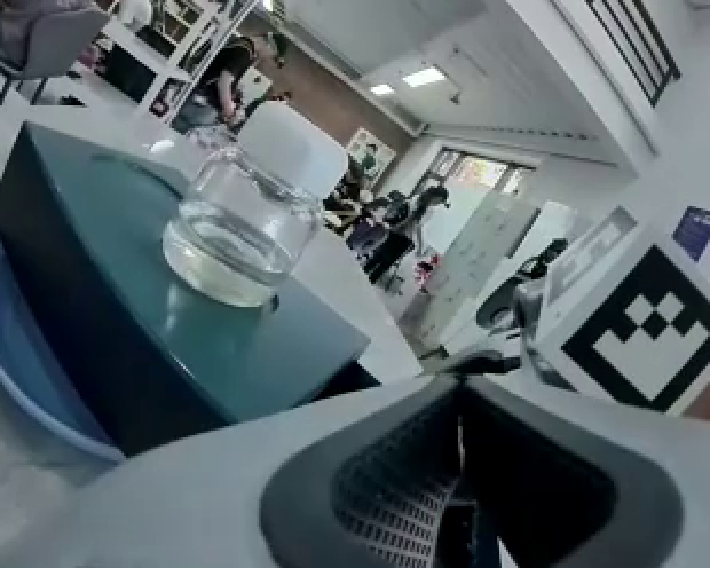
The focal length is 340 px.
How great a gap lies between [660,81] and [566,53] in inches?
63.97

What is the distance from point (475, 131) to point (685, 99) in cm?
343.2

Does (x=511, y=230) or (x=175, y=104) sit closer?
(x=175, y=104)

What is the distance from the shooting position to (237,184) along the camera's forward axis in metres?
0.172

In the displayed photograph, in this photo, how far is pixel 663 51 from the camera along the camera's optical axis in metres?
1.939

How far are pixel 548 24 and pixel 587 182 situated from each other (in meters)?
1.846

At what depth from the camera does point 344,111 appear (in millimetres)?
5774

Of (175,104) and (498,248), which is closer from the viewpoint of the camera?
(175,104)

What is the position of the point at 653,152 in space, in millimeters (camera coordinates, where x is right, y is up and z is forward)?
(2690, 1128, 2201)

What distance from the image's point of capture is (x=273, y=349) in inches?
7.57

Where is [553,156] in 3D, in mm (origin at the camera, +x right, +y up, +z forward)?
(2339, 1495, 3458)

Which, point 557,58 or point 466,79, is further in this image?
point 466,79

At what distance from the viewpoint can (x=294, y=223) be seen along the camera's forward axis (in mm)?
182

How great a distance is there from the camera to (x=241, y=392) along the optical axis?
15.2 cm

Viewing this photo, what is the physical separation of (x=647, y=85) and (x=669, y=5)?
3.698ft

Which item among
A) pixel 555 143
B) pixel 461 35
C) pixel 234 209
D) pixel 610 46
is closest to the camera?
pixel 234 209

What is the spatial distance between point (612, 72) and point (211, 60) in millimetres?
3027

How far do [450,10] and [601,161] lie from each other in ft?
7.235

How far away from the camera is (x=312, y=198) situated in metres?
0.183

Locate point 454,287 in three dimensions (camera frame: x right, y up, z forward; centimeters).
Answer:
(101.1, -5.5, 348.5)

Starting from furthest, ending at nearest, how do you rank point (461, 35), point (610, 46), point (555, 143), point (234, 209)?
point (555, 143) > point (461, 35) > point (610, 46) > point (234, 209)

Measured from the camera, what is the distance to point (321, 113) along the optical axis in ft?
18.996

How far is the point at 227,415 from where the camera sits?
145 mm
